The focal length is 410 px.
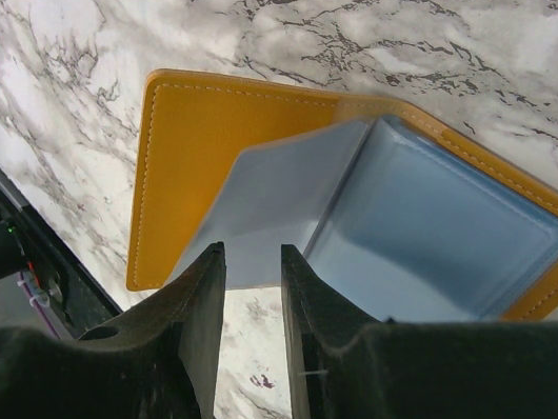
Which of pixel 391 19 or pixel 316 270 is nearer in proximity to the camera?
pixel 391 19

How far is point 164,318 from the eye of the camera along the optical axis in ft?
0.271

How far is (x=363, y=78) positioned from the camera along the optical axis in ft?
0.486

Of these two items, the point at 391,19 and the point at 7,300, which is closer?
the point at 391,19

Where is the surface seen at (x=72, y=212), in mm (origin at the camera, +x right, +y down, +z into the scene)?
(-191, 2, 375)

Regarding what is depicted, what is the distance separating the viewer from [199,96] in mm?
116

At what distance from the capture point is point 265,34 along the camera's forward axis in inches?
6.63

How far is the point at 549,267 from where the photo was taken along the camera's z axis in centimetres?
12.4

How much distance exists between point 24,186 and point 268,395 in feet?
1.174

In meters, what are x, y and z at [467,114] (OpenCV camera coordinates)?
(0.060, -0.030, 0.130)

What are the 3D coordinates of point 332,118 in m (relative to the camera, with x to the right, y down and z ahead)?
(0.018, -0.030, 0.137)

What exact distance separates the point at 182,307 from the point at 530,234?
9.9 centimetres

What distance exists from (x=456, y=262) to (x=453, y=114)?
48mm

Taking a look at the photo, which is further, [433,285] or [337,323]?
[433,285]

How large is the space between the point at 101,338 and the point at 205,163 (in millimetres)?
74

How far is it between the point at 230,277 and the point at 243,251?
1.7 centimetres

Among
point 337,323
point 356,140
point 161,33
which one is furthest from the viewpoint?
point 161,33

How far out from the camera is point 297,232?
16.6cm

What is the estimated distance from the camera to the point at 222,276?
138mm

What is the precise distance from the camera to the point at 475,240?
0.427ft

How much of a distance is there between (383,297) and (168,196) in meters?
0.089

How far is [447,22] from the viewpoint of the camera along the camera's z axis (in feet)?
0.408

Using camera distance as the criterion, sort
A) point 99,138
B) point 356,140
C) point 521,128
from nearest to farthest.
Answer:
point 521,128 < point 356,140 < point 99,138
